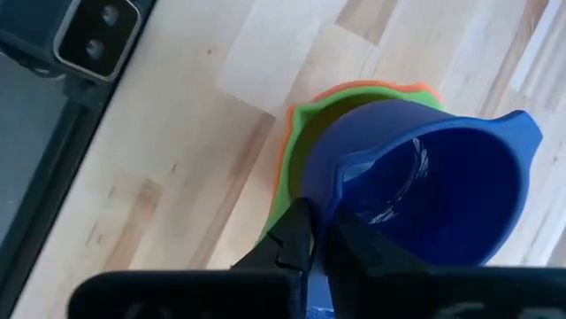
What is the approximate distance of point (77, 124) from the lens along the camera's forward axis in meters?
0.17

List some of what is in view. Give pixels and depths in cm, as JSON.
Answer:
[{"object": "dark blue-purple cup", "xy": [424, 181], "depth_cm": 13.5}]

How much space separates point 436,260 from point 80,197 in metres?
0.20

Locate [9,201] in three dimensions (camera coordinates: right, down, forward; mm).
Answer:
(-167, 25, 170)

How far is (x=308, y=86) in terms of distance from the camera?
0.18 meters

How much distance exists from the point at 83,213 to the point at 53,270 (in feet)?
0.13

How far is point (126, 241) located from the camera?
0.582 ft

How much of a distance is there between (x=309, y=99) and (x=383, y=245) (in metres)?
0.13

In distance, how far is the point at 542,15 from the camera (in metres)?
0.19

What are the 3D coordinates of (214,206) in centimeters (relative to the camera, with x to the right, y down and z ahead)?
(-4.7, 2.9, 18.1)

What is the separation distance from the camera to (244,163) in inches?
7.12

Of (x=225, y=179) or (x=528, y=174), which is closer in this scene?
(x=528, y=174)

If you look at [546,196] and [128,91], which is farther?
[546,196]

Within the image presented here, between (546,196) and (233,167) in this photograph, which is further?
(546,196)

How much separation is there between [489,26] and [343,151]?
17.5 cm

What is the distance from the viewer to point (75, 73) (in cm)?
13.6

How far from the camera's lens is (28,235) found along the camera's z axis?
0.563ft

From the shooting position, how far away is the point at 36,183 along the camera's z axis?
0.558 feet
